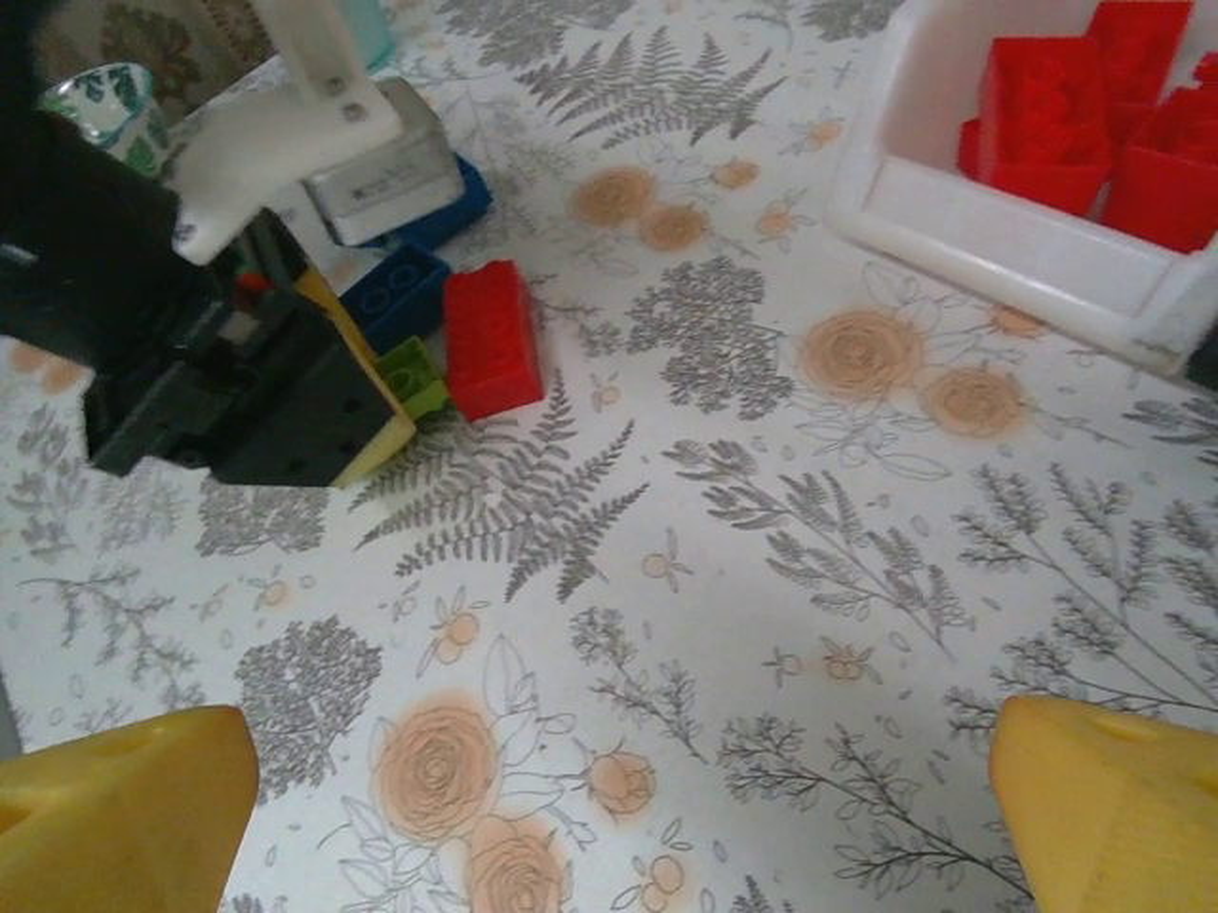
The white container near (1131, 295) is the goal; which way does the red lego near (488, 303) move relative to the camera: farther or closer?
closer
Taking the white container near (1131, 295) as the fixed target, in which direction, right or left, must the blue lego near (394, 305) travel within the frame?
right
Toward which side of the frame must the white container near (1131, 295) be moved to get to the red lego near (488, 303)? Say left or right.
left
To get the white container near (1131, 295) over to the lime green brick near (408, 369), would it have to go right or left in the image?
left
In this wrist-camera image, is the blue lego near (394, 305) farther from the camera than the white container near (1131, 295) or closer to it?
farther
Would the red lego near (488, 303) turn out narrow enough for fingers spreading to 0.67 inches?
no
